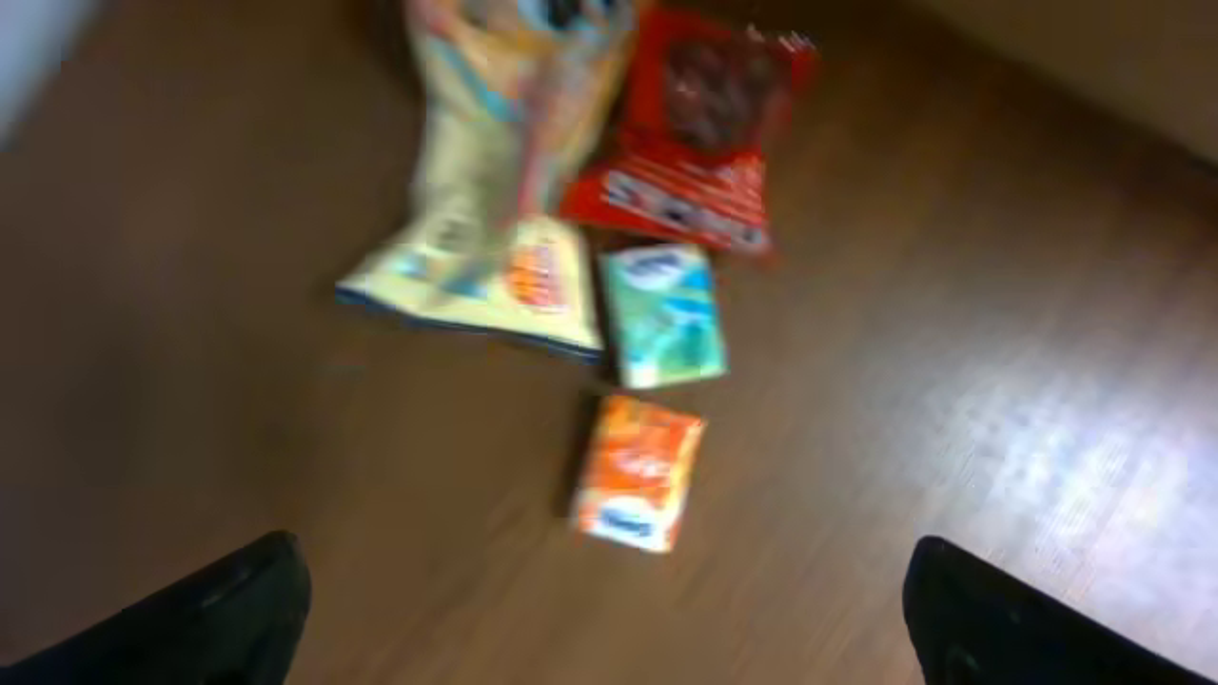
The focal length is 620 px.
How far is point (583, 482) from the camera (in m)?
0.335
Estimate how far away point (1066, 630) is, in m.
0.065
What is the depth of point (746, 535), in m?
0.336
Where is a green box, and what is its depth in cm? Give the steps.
Position in the image: (663, 313)
Endpoints: (653, 249), (675, 382)
Span in pixels = √((675 − 653)² + (382 − 249)²) = 135 px
Real span ≈ 7.3 cm
Distance from the camera = focal length × real span ÷ span in pixels = 620 × 7.3 ÷ 135 = 33.5 cm
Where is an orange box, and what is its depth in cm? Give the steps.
Position in the image: (640, 472)
Endpoints: (616, 540), (650, 403)
Span in pixels = √((650 − 616)² + (540 − 403)²) = 141 px
Real span ≈ 7.5 cm
Distance from the camera = focal length × real span ÷ span in pixels = 620 × 7.5 ÷ 141 = 33.0 cm
